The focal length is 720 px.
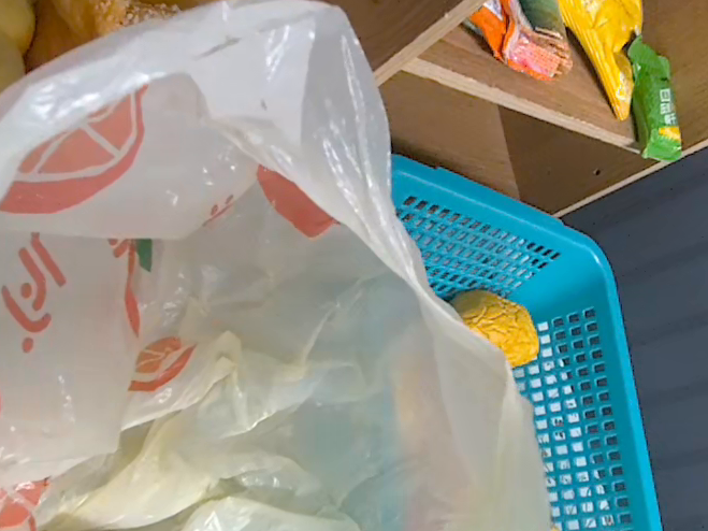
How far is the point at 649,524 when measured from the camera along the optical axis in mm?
499

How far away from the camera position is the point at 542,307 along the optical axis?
0.60 metres

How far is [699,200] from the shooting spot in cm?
64.0

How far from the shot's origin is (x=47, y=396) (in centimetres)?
22.3

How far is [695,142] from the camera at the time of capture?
551 millimetres

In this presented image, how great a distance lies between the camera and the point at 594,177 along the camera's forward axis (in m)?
0.62

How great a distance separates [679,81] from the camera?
0.56 m

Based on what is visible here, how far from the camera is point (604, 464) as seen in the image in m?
0.53

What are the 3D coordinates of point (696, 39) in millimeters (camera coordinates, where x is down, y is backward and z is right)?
(-167, -553, 273)

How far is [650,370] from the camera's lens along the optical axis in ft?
2.23
